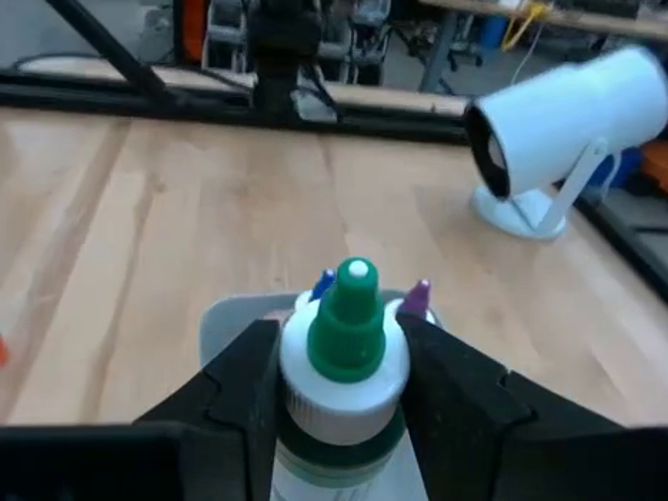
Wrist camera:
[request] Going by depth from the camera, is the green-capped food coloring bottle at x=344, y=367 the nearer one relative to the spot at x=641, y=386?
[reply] yes
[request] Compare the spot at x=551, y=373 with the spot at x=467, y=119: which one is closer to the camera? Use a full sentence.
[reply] Comparing the spot at x=551, y=373 and the spot at x=467, y=119, the smaller distance from the camera belongs to the spot at x=551, y=373.
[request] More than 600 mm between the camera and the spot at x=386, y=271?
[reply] no
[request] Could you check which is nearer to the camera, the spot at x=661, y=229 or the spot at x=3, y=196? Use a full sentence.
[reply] Between the spot at x=661, y=229 and the spot at x=3, y=196, the one closer to the camera is the spot at x=3, y=196.
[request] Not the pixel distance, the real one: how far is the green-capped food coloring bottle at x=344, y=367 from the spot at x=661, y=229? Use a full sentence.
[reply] As the crow flies, the green-capped food coloring bottle at x=344, y=367 to the spot at x=661, y=229 is 2722 mm.
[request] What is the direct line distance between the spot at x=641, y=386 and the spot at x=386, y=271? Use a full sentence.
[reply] distance from the spot at x=641, y=386 to the spot at x=386, y=271 is roughly 215 mm
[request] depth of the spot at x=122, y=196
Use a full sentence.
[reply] Looking through the camera, the spot at x=122, y=196 is about 437 mm away.
